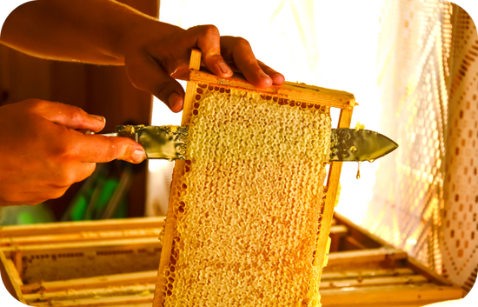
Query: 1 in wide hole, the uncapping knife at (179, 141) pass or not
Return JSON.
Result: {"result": false}
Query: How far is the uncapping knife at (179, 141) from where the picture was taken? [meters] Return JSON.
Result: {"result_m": 0.667}
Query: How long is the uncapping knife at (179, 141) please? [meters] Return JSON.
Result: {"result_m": 0.350}
